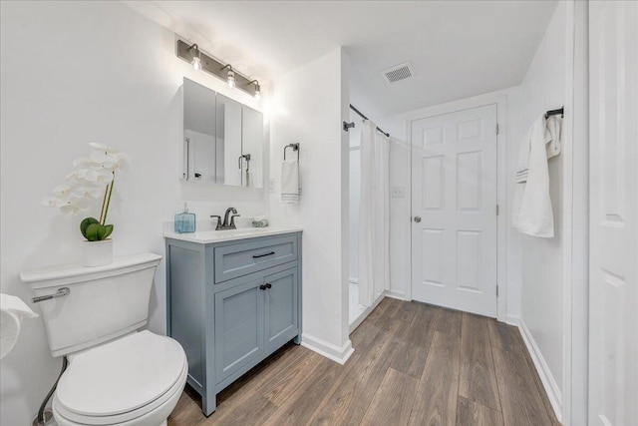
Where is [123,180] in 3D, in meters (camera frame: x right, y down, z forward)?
(-1.09, -0.18, 1.26)

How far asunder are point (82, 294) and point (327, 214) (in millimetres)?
1319

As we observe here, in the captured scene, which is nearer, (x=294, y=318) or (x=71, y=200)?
(x=71, y=200)

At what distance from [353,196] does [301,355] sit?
6.50 feet

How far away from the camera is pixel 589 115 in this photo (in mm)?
1015

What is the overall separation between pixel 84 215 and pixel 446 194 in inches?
111

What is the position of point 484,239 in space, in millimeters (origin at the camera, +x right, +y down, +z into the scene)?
(1609, 261, 2205)

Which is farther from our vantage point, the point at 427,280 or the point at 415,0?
the point at 427,280

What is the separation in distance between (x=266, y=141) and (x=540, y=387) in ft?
8.27

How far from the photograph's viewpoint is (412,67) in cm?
179

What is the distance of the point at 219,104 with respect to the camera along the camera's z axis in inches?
66.6

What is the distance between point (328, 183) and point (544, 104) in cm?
144

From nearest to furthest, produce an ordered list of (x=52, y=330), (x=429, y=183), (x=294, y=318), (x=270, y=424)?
(x=52, y=330)
(x=270, y=424)
(x=294, y=318)
(x=429, y=183)

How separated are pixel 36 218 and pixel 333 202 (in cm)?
150

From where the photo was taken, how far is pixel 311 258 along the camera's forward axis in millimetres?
1745

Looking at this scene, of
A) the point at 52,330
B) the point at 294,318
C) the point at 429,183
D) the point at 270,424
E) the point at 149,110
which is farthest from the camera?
the point at 429,183

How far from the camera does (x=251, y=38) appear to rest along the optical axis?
151 centimetres

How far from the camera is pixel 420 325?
6.71ft

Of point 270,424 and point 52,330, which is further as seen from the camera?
point 270,424

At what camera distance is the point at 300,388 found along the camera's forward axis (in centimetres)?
133

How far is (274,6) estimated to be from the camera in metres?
1.27

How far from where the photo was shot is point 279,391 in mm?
1310

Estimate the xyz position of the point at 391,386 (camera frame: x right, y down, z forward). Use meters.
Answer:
(0.43, 1.03, 1.35)
